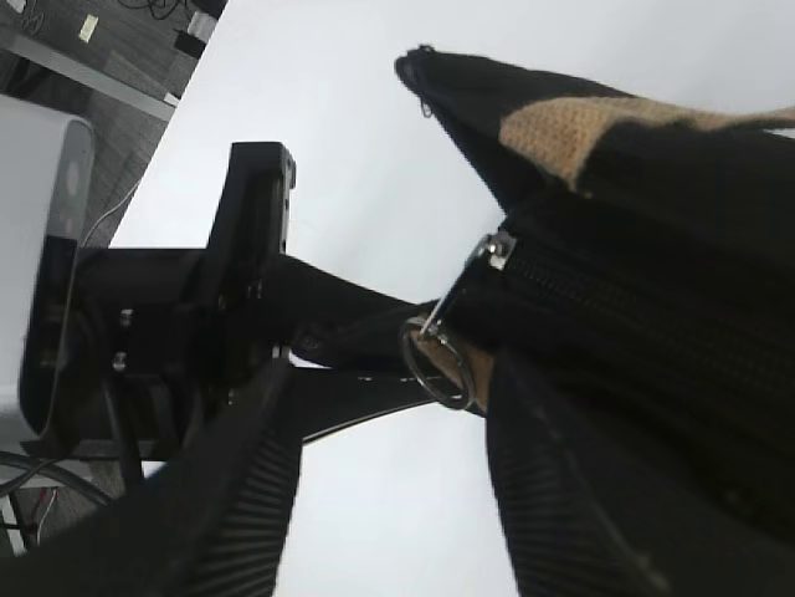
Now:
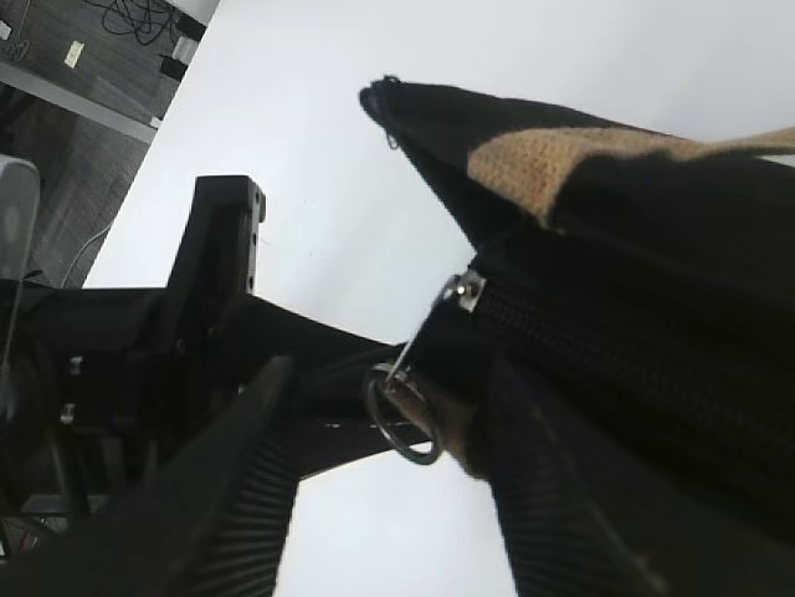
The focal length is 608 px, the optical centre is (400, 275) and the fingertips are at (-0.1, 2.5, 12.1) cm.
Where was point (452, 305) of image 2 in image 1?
[484, 263]
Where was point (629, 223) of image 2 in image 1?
[654, 187]
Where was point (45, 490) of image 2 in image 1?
[96, 435]
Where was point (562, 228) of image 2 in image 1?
[589, 191]
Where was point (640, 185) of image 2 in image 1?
[665, 152]
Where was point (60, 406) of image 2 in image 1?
[111, 354]
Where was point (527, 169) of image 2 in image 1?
[558, 135]
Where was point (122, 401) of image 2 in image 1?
[172, 354]
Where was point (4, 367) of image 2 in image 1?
[65, 317]
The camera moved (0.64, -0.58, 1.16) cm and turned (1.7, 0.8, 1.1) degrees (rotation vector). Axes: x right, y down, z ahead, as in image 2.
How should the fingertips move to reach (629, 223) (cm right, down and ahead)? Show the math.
Same point in image 1: (654, 187)
Lens distortion: small
Without the rotation = (654, 187) rotated by (-1.7, -0.8, -1.1) degrees = (642, 201)
Disparity in y = 201 − 223 = -22 px
Pixels from centre = 201 − 275 = -74 px
Depth = (focal length × move down − pixels from centre × move ahead) ÷ disparity = (608 × (-0.58) − (-74) × 1.16) ÷ (-22) = (-352.64 − (-85.84)) ÷ (-22) = -266.8 ÷ (-22) = 12.1 cm
Right of the camera = (x − centre x) × depth ÷ focal length = (629 − 400) × 12.1 ÷ 608 = 4.6 cm
Down from the camera = (y − centre y) × depth ÷ focal length = (223 − 275) × 12.1 ÷ 608 = -1.0 cm
Offset = (right, down, depth) − fingertips = (4.6, -1.0, 12.1) − (-0.1, 2.5, 12.1) = (4.7, -3.5, 0.0) cm
Between the fingers? no
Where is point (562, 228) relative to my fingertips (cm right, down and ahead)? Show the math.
Same point in image 1: (589, 191)
Lens distortion: small
Without the rotation = (589, 191) rotated by (-1.7, -0.8, -1.1) degrees = (578, 206)
Disparity in y = 206 − 228 = -22 px
Pixels from centre = 206 − 275 = -69 px
Depth = (focal length × move down − pixels from centre × move ahead) ÷ disparity = (608 × (-0.58) − (-69) × 1.16) ÷ (-22) = (-352.64 − (-80.04)) ÷ (-22) = -272.6 ÷ (-22) = 12.4 cm
Right of the camera = (x − centre x) × depth ÷ focal length = (562 − 400) × 12.4 ÷ 608 = 3.3 cm
Down from the camera = (y − centre y) × depth ÷ focal length = (228 − 275) × 12.4 ÷ 608 = -1.0 cm
Offset = (right, down, depth) − fingertips = (3.3, -1.0, 12.4) − (-0.1, 2.5, 12.1) = (3.4, -3.5, 0.3) cm
Between the fingers? no
